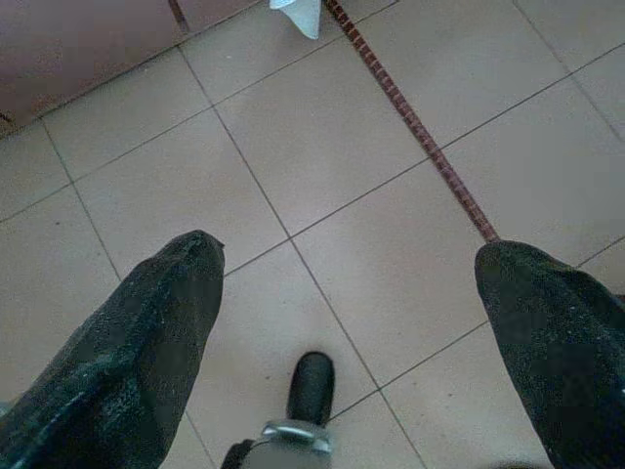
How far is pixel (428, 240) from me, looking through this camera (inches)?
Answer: Approximately 27.3in.
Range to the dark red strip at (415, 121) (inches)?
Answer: Somewhere near 28.8in.
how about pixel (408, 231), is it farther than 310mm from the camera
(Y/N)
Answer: Y
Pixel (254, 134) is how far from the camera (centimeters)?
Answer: Around 73.5cm.
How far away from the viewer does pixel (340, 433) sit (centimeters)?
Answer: Estimated at 64.6cm.
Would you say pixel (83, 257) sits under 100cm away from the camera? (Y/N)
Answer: Y
